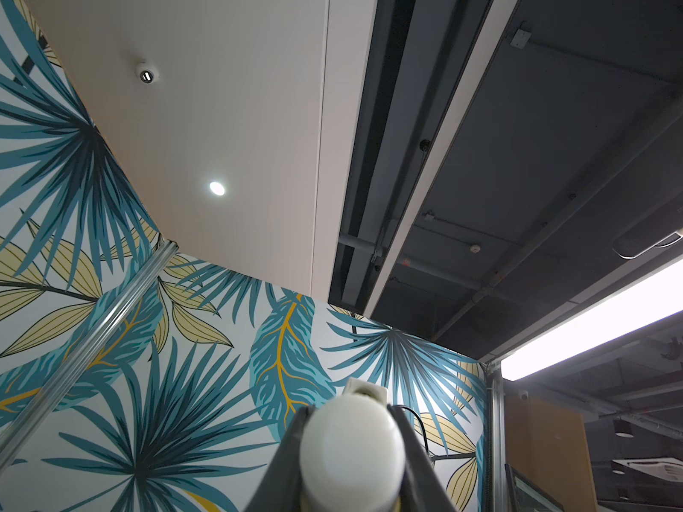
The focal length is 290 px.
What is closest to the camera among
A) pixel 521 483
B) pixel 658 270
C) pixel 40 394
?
pixel 658 270

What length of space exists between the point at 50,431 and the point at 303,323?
0.578 m

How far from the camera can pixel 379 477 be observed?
0.215 feet

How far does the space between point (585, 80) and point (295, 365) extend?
7.758 feet

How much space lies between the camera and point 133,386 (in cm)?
69.4

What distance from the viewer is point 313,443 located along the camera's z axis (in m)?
0.070

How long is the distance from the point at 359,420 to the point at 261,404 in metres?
0.721

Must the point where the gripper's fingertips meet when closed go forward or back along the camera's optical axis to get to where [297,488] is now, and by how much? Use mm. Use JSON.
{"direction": "back", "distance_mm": 30}

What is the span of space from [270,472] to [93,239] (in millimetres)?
817

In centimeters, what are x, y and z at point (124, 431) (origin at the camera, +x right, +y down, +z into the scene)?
(-47.9, 36.2, 64.4)

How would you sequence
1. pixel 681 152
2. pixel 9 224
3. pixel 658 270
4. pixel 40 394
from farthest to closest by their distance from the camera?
pixel 681 152, pixel 40 394, pixel 9 224, pixel 658 270

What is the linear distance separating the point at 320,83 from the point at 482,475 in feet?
5.529

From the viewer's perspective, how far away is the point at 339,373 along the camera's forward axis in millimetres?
758

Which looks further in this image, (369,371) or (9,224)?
(369,371)

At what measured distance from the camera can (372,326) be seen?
840 millimetres

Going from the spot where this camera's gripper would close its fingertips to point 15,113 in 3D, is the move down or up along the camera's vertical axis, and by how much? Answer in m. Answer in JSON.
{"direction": "up", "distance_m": 0.267}

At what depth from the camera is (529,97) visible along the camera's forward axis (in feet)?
6.423

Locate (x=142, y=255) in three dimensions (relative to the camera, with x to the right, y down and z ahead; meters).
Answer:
(-0.559, -0.002, 0.819)

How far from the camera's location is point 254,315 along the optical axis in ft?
2.678

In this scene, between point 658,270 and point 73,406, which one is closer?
point 658,270

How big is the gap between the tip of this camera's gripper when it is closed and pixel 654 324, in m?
0.591

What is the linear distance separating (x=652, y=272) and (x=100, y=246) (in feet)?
3.535

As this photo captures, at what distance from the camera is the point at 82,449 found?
62.0 centimetres

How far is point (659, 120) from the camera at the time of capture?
1711mm

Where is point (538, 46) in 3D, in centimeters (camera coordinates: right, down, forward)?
(121.4, -121.2, 173.6)

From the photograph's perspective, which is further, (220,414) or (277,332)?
(277,332)

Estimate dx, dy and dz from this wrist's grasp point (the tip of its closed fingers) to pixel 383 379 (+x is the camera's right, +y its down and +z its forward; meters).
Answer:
(0.109, 0.258, 0.670)
